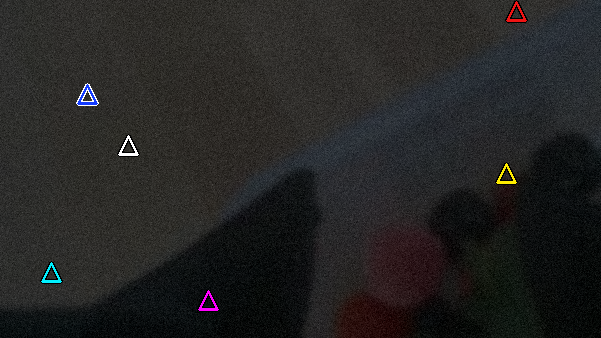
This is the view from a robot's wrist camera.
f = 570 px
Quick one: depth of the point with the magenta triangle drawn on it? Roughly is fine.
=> 7cm
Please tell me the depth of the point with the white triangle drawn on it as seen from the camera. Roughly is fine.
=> 25cm
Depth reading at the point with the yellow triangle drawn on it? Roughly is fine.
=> 21cm
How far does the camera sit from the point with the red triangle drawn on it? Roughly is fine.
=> 23cm
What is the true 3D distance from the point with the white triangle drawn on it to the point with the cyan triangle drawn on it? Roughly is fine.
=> 6cm
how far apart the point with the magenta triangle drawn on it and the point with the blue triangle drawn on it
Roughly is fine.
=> 22cm
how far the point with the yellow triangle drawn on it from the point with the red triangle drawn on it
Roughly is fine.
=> 7cm
